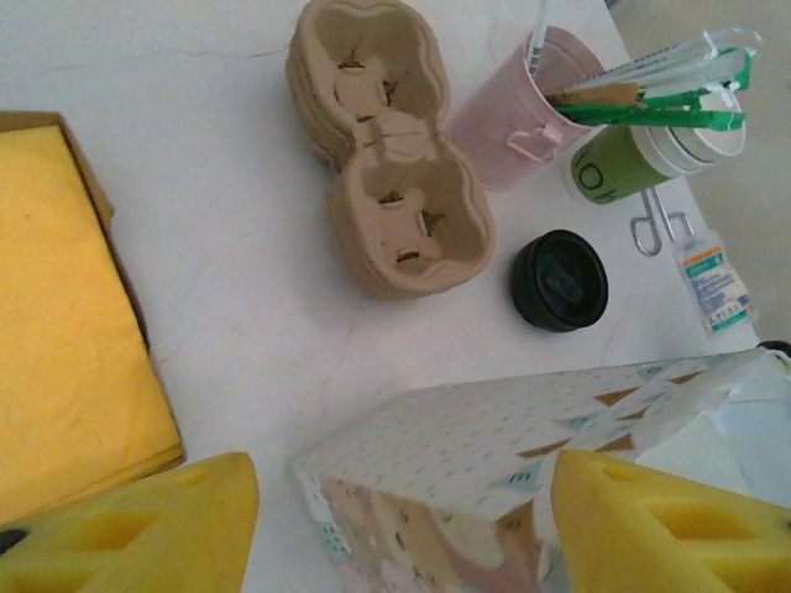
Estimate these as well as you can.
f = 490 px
(1) The loose black lid at [559, 282] is on the left or the right of the end effector?
Solution: Relative to the gripper, the loose black lid at [559, 282] is on the right.
(2) how much further forward from the gripper tips to the loose black lid at [559, 282]
In centimetres, please.
Solution: The approach depth from the fingertips to the loose black lid at [559, 282] is about 33.7 cm.
